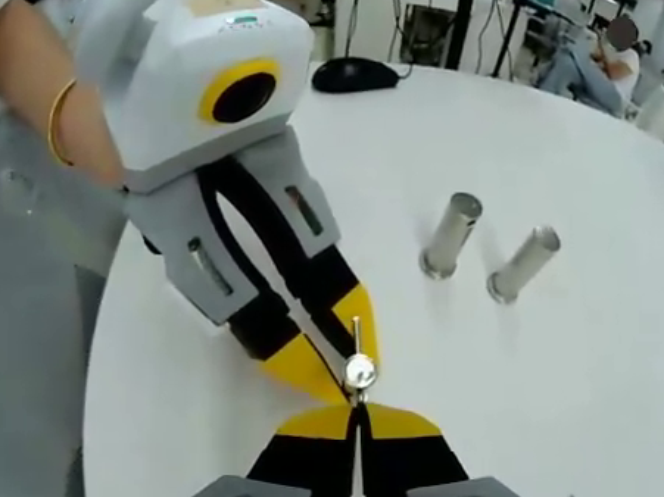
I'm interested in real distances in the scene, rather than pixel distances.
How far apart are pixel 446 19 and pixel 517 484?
2589mm

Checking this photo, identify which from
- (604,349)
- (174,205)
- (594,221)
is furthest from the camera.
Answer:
(594,221)

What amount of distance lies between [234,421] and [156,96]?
16.4 centimetres

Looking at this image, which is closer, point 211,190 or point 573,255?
point 211,190

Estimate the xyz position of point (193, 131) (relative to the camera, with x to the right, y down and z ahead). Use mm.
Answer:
(-44, -37, 87)

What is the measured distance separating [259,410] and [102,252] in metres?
0.19

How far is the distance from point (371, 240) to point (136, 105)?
0.592 ft

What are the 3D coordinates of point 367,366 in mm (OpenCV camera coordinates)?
(14, 48, 119)

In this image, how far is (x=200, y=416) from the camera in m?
0.15

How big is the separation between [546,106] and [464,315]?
1.420ft

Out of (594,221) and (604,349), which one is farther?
(594,221)

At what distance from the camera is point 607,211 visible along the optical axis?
254 mm

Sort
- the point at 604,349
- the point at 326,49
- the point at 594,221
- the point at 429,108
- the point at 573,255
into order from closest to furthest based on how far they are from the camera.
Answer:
the point at 604,349, the point at 573,255, the point at 594,221, the point at 429,108, the point at 326,49

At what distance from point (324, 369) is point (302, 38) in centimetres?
12.4

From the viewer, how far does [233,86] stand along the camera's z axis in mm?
78

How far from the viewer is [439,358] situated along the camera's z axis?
0.17 metres

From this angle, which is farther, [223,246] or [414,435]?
[223,246]

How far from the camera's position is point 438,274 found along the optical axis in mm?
205

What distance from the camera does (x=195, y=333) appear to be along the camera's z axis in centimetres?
18.3

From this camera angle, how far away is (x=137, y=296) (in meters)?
0.20

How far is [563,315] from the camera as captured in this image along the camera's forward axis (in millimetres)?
187

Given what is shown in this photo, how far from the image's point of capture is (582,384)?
0.507 ft

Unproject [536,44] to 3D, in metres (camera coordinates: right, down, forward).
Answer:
(1.664, -1.759, 1.769)
